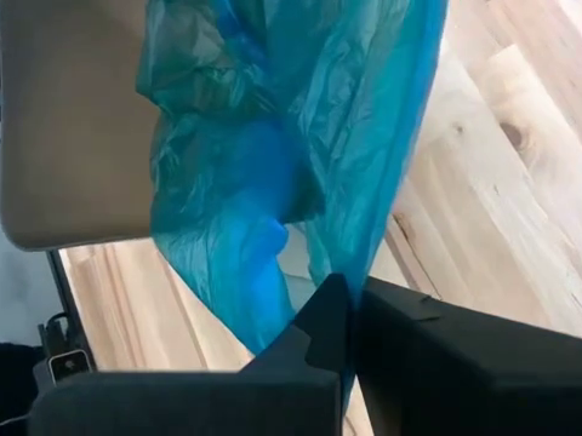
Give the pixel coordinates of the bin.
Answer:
(75,121)

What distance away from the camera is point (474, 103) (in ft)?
1.114

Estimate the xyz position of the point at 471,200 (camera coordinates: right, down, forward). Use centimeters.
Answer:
(15.7, -1.5, 33.5)

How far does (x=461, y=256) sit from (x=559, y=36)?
20.2cm

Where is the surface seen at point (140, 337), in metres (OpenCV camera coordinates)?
(-0.170, 0.135, 0.445)

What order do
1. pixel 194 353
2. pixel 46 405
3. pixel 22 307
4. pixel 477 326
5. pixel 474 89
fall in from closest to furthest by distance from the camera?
pixel 46 405 < pixel 477 326 < pixel 474 89 < pixel 194 353 < pixel 22 307

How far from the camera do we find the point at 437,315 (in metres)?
0.067

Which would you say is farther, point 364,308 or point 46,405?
point 364,308

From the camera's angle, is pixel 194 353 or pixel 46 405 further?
pixel 194 353

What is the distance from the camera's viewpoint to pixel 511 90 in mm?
330

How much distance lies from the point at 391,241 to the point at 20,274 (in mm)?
1755

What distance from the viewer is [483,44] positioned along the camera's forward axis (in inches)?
13.41

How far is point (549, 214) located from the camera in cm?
31.3

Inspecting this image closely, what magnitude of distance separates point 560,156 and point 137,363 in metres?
0.468

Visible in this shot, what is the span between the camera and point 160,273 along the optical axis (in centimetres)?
44.1

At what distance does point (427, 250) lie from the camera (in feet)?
1.130

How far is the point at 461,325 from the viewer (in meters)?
0.061

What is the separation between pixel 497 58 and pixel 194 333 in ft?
1.301
